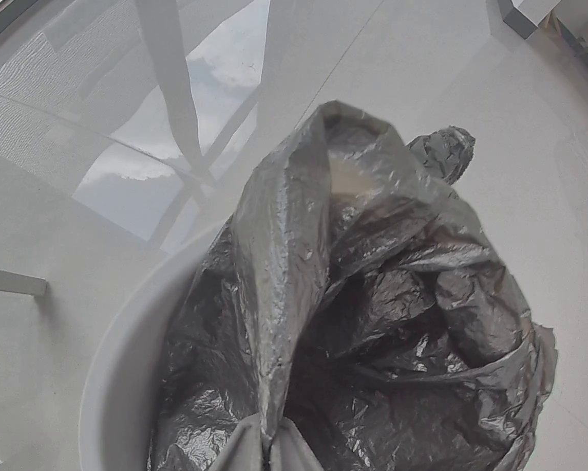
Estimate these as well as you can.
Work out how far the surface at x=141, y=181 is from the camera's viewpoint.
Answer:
34.2 centimeters.
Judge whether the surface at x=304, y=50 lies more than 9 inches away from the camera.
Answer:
Yes.
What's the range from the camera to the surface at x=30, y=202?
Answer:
29.5 centimeters.
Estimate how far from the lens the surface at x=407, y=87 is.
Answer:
50.3 centimeters.
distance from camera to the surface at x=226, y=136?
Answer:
38.7 centimeters.
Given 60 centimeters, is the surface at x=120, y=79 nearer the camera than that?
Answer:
Yes.
